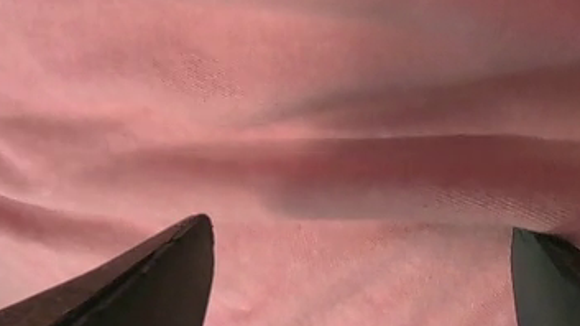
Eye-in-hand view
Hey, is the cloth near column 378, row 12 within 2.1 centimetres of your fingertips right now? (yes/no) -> No
